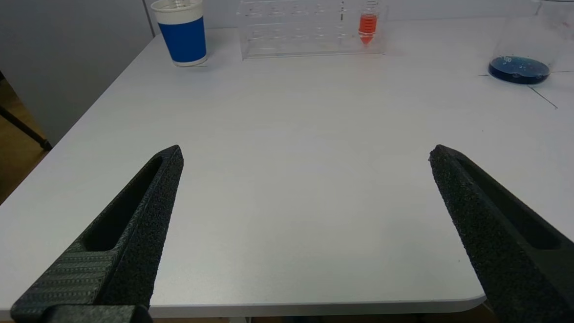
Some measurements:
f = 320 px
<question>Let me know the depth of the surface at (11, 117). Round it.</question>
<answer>The picture puts the surface at (11, 117) at a depth of 1.67 meters.</answer>
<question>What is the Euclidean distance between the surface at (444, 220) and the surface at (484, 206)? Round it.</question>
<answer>A straight line from the surface at (444, 220) to the surface at (484, 206) would be 0.19 meters long.</answer>
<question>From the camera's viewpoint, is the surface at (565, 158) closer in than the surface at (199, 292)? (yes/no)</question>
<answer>No.</answer>
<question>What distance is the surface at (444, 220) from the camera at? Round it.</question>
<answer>The surface at (444, 220) lies at roughly 0.26 meters from the camera.</answer>
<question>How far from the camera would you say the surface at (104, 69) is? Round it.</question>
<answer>The distance from the camera to the surface at (104, 69) is 0.79 meters.</answer>
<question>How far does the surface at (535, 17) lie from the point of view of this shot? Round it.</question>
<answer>The surface at (535, 17) sits 0.40 meters from the camera.</answer>
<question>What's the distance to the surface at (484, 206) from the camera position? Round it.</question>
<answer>Measured from the camera, the surface at (484, 206) is 0.09 meters away.</answer>
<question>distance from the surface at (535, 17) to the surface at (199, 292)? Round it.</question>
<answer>The direct distance between the surface at (535, 17) and the surface at (199, 292) works out to 0.50 meters.</answer>
